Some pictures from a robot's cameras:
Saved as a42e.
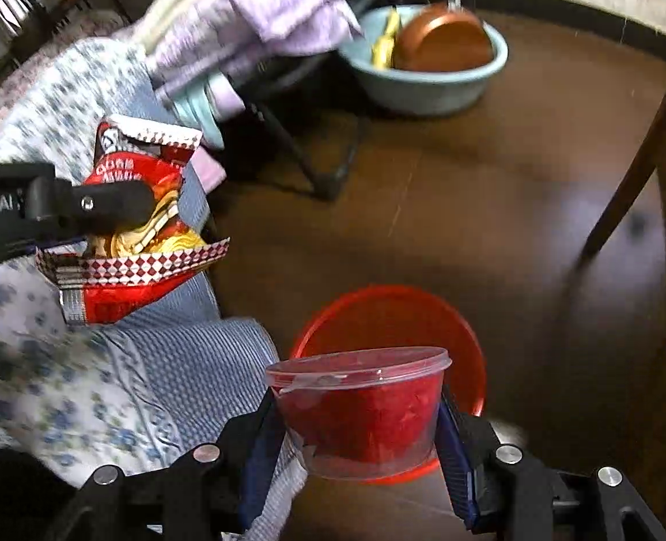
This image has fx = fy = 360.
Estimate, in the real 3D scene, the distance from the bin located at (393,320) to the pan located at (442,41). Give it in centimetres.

about 56.3 centimetres

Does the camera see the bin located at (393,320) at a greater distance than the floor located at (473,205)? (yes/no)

no

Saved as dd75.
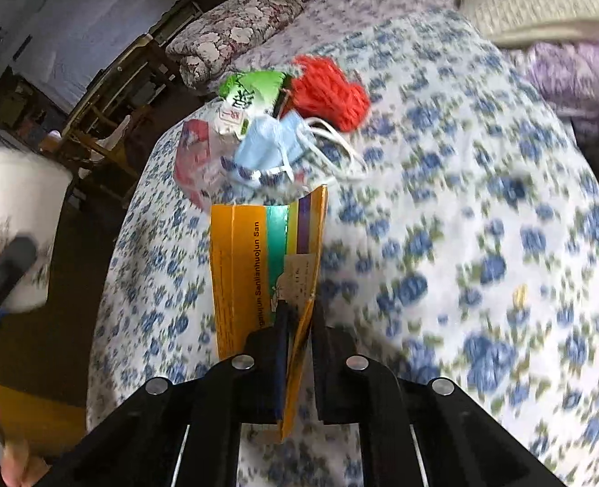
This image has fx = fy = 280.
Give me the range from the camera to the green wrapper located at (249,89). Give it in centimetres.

about 20.1 centimetres

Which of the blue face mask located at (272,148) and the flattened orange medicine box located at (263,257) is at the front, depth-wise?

the flattened orange medicine box

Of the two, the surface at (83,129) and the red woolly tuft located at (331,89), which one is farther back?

the surface at (83,129)

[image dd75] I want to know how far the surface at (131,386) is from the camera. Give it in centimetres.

about 19.7 centimetres

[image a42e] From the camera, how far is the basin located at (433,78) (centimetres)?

about 59.0 centimetres

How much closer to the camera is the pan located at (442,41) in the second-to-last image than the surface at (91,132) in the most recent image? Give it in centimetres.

75.6 centimetres

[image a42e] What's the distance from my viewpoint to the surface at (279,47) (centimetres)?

about 41.2 centimetres

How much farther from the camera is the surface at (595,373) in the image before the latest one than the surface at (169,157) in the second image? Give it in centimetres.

7.7 centimetres

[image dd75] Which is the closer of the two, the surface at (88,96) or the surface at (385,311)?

the surface at (385,311)

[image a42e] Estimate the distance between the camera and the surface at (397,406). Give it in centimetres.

about 8.9 centimetres

